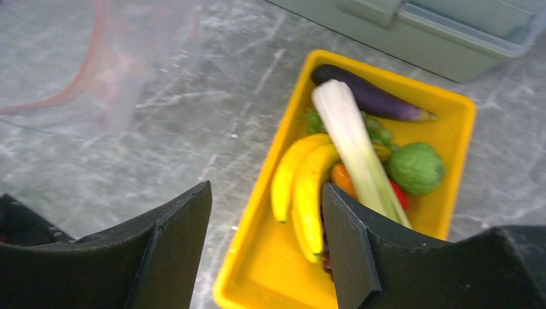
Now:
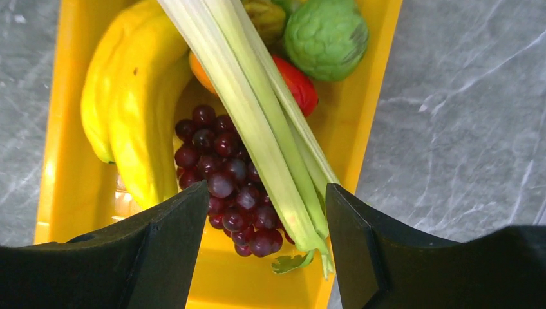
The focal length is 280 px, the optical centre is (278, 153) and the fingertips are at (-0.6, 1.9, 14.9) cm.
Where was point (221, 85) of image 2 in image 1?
[360, 186]
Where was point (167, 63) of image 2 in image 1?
[326, 169]
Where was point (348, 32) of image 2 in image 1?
[433, 167]
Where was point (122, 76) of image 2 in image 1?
[302, 173]
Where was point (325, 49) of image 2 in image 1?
[419, 175]
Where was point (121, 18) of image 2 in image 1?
[298, 144]
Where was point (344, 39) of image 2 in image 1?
[431, 171]
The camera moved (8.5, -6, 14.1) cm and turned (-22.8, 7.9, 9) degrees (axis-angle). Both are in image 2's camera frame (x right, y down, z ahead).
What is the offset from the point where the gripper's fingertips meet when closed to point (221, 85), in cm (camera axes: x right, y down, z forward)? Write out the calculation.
In image 1: (360, 186)
Lens distortion: small
Corrected for the turn = (360, 186) rotated by (22.8, -7.9, -9) degrees = (317, 63)
Disparity in x = 317 − 221 = 96 px
Pixels from centre = 317 − 278 = 39 px
Depth = (focal length × move right − pixels from centre × move ahead) ÷ disparity = (280 × 8.5 − 39 × 14.1) ÷ 96 = (2380 − 549.9) ÷ 96 = 1830.1 ÷ 96 = 19.1 cm
Right of the camera = (x − centre x) × depth ÷ focal length = (221 − 278) × 19.1 ÷ 280 = -3.9 cm
Down from the camera = (y − centre y) × depth ÷ focal length = (85 − 153) × 19.1 ÷ 280 = -4.6 cm
From the fingertips = (right, down, depth) − fingertips = (-3.9, -4.6, 19.1) − (-0.6, 1.9, 14.9) = (-3.3, -6.5, 4.2) cm
Between the fingers? no
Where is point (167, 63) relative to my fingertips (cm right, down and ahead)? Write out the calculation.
In image 1: (326, 169)
Lens distortion: small
Corrected for the turn = (326, 169) rotated by (22.8, -7.9, -9) degrees = (281, 49)
Disparity in x = 281 − 167 = 114 px
Pixels from centre = 281 − 278 = 3 px
Depth = (focal length × move right − pixels from centre × move ahead) ÷ disparity = (280 × 8.5 − 3 × 14.1) ÷ 114 = (2380 − 42.3) ÷ 114 = 2337.7 ÷ 114 = 20.5 cm
Right of the camera = (x − centre x) × depth ÷ focal length = (167 − 278) × 20.5 ÷ 280 = -8.1 cm
Down from the camera = (y − centre y) × depth ÷ focal length = (63 − 153) × 20.5 ÷ 280 = -6.6 cm
From the fingertips = (right, down, depth) − fingertips = (-8.1, -6.6, 20.5) − (-0.6, 1.9, 14.9) = (-7.5, -8.5, 5.6) cm
Between the fingers? no
